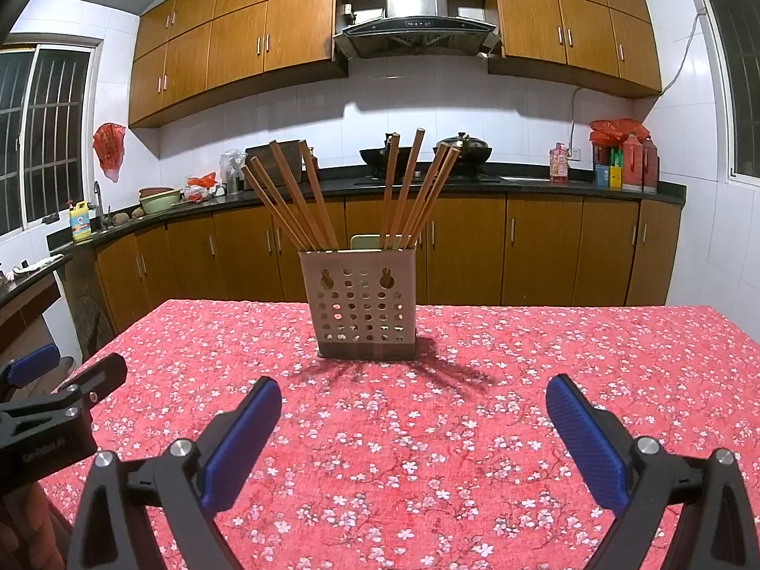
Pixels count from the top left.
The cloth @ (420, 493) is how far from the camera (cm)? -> roughly 21.6 cm
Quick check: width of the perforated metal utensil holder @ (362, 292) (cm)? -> roughly 12.6 cm
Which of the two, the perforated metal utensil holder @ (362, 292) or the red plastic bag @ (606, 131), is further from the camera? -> the red plastic bag
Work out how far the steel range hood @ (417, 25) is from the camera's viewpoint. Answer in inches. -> roughly 47.1 in
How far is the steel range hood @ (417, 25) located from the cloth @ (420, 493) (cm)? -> roughly 177.1 cm
